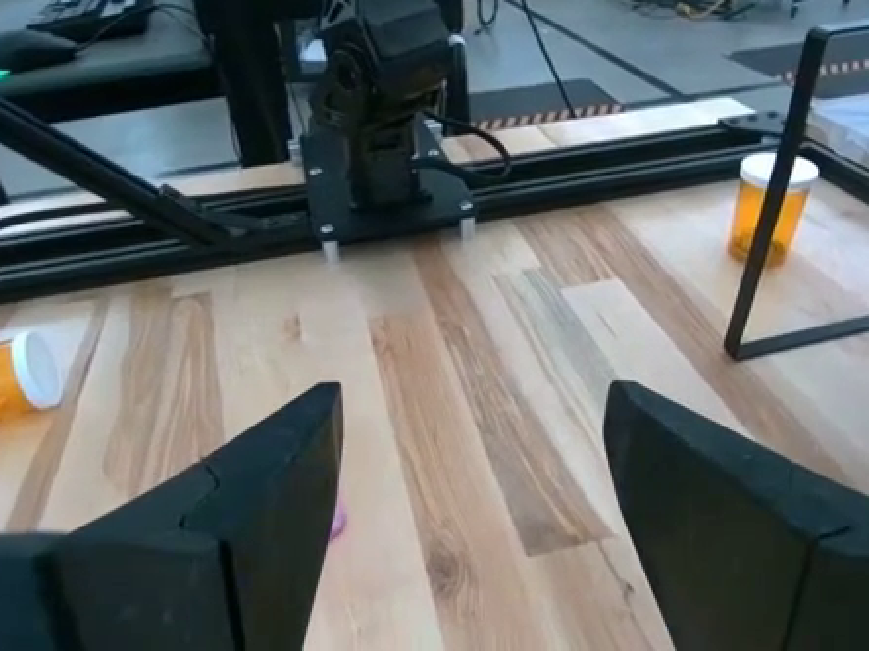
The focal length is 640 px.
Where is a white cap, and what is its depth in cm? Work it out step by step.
Pixel: (38, 377)
Endpoints: (23, 334), (47, 407)
Apparent size = sqrt((47 - 23)**2 + (407 - 334)**2) = 77 px
Physical size ~ 4.4 cm
Distance from the camera = focal length * physical size / apparent size = 640 * 4.4 / 77 = 36.6 cm
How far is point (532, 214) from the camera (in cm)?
51.6
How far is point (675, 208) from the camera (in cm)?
50.8
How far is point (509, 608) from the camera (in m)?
0.26
